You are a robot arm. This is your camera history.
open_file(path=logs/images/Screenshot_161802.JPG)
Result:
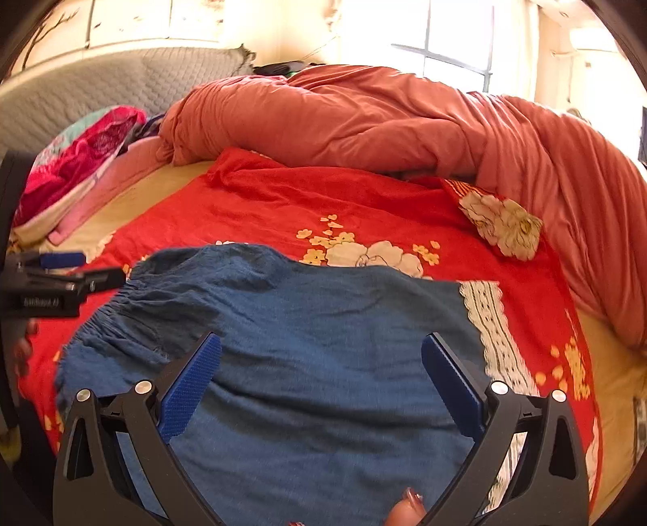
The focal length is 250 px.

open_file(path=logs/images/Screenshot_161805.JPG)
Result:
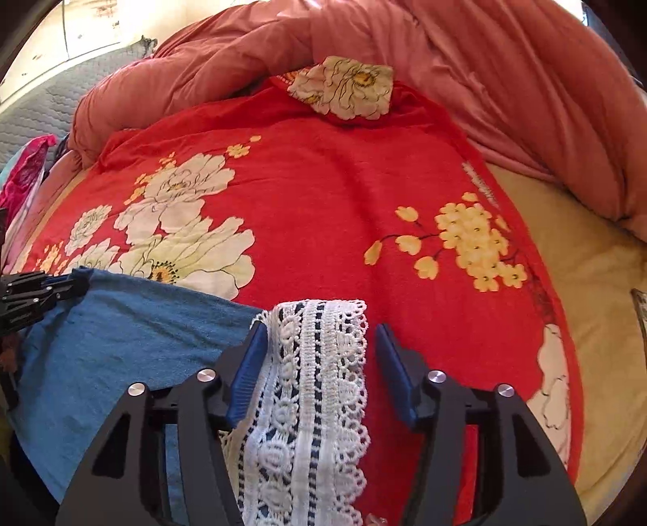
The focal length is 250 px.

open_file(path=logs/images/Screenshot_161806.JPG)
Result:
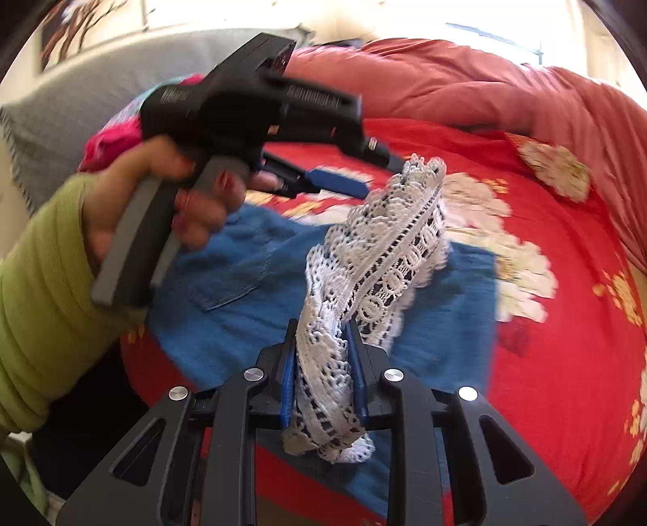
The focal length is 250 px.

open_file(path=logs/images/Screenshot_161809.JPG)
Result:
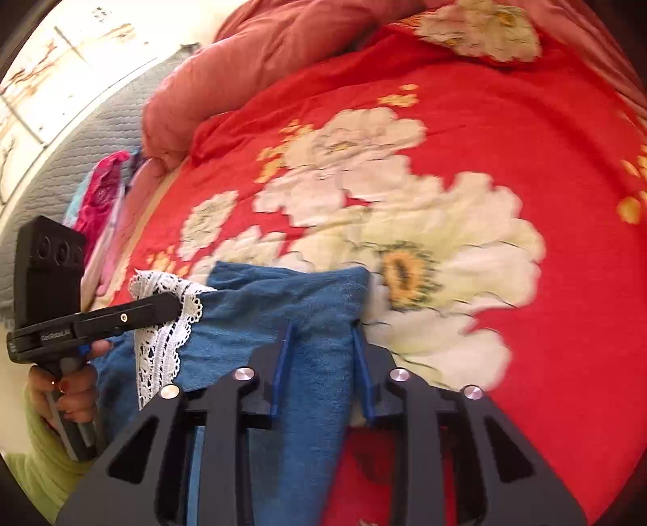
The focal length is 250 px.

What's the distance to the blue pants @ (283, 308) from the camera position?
Depth: 13 cm.
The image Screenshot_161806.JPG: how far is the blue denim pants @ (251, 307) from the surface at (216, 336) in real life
Approximately 4 cm.
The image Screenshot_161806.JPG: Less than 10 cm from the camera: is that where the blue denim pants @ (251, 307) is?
Nope
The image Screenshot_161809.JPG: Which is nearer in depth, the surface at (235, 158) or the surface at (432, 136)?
The surface at (432, 136) is closest.
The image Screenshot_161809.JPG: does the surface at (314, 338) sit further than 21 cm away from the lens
Nope
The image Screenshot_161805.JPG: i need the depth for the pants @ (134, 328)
Its depth is about 13 cm.
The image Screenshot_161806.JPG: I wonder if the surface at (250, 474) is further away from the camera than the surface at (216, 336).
Nope
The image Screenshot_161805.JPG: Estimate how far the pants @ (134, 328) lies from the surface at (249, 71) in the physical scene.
Estimated: 44 cm.
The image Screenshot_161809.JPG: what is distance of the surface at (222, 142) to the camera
Somewhere near 41 cm.
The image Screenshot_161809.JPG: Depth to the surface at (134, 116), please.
89 cm from the camera.
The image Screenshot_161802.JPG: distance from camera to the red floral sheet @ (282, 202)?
Roughly 46 cm.
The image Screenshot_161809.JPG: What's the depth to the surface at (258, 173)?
28 cm or so.
